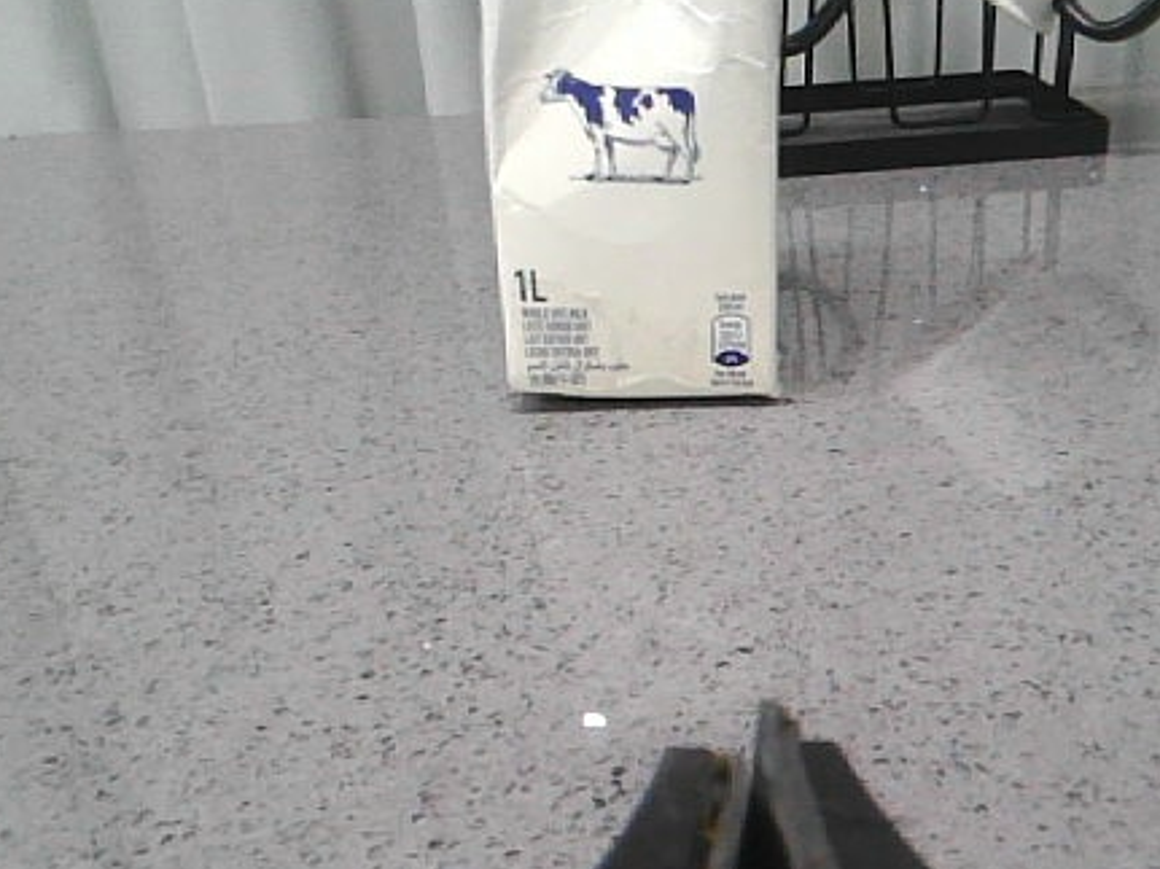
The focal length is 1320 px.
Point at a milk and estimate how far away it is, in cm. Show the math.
Pixel: (628, 55)
Endpoints: (491, 169), (773, 169)
Span in the image = 773 - 491 = 282 px
True span ≈ 7.1 cm
Depth = focal length · true span / span in the image = 1320 · 7.1 / 282 = 33.2 cm
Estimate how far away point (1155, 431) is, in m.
0.335
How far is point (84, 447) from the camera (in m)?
0.356
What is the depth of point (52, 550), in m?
0.305
